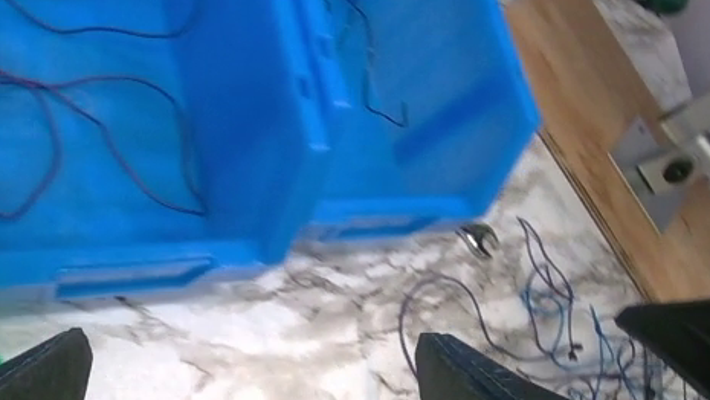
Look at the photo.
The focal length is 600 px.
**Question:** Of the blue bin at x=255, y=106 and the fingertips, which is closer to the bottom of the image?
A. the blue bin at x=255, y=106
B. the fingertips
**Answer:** B. the fingertips

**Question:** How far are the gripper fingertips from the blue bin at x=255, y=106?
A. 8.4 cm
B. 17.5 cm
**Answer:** B. 17.5 cm

